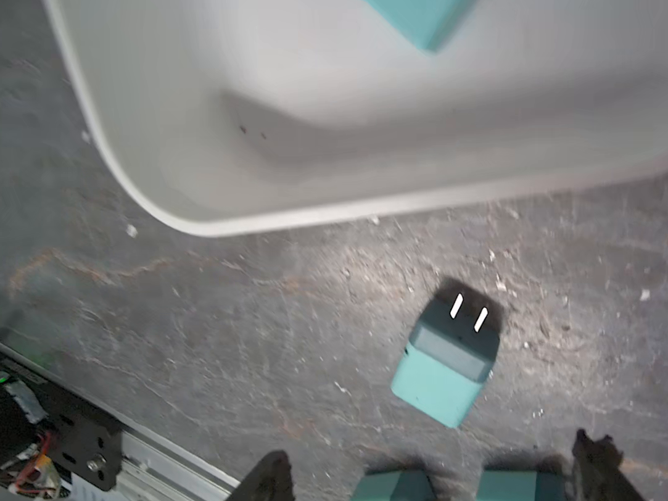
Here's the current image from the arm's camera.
**Question:** At what distance from the camera does the surface at [45, 36] appear (centimeters)?
**Answer:** 28.9 centimeters

**Question:** At what distance from the camera does the surface at [160, 196] appear (centimeters)?
**Answer:** 20.1 centimeters

**Question:** At what distance from the camera does the surface at [453, 242] appear (centimeters)?
**Answer:** 19.8 centimeters

**Question:** At what distance from the camera does the surface at [210, 256] appear (centimeters)?
**Answer:** 27.8 centimeters

**Question:** At what distance from the camera does the surface at [364, 387] appear (centimeters)?
**Answer:** 24.7 centimeters

**Question:** At what distance from the camera does the surface at [70, 390] appear (centimeters)?
**Answer:** 39.0 centimeters

